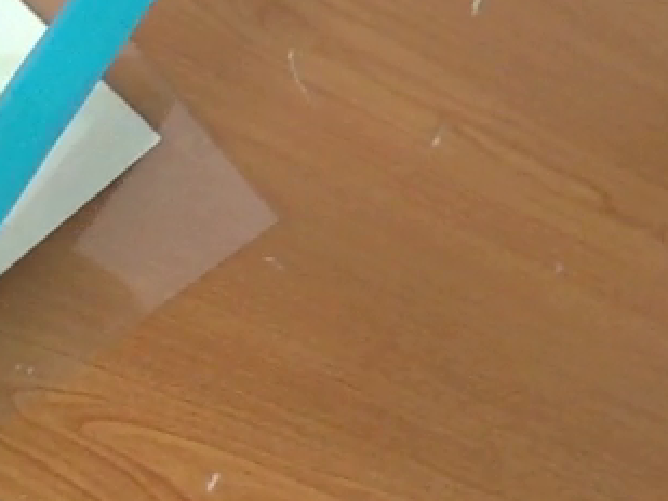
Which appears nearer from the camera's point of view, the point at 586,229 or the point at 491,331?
the point at 491,331

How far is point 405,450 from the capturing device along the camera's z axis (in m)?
0.326

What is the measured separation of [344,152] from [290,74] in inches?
1.59

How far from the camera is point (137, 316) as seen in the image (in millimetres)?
305

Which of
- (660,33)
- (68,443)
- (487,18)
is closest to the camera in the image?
(68,443)

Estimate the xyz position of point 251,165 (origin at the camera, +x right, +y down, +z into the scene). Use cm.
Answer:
(-3.3, -3.4, 34.3)

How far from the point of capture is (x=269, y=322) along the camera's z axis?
1.059 feet

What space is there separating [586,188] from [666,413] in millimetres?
106

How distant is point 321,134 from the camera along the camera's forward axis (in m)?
0.360

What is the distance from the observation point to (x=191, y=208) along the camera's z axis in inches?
12.87

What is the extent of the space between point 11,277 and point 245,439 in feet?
0.336

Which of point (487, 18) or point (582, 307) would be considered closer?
point (582, 307)

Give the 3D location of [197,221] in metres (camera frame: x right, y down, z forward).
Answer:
(-0.053, -0.011, 0.326)

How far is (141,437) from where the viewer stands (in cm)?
29.1

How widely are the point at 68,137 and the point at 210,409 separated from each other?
11.6cm

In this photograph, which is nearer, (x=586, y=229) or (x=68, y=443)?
(x=68, y=443)

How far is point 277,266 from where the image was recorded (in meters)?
0.332

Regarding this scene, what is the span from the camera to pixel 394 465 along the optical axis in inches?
12.67

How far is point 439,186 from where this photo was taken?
0.373 meters

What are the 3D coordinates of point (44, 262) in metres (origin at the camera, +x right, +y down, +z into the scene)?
(-0.105, 0.004, 0.298)

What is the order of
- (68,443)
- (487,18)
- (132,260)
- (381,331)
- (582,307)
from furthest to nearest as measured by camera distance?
(487,18) → (582,307) → (381,331) → (132,260) → (68,443)

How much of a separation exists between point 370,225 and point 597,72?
6.06 inches

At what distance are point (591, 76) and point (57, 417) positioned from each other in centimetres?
29.7
